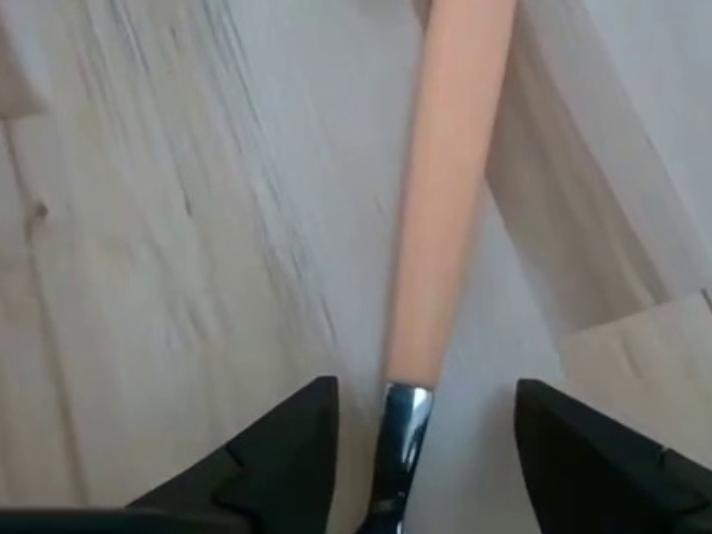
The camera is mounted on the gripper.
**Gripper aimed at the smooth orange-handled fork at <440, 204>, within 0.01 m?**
No

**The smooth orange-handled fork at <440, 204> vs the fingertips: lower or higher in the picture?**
Higher

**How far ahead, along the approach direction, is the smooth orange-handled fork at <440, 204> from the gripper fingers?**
0.015 m

